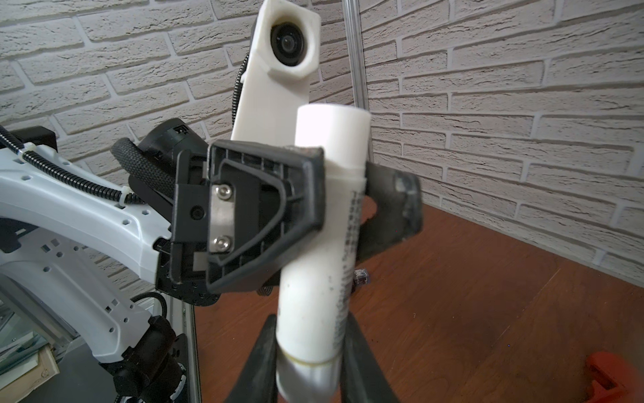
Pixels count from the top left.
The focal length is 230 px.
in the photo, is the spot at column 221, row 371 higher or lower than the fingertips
lower
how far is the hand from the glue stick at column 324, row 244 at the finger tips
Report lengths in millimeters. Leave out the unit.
49
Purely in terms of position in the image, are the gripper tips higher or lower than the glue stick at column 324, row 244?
lower
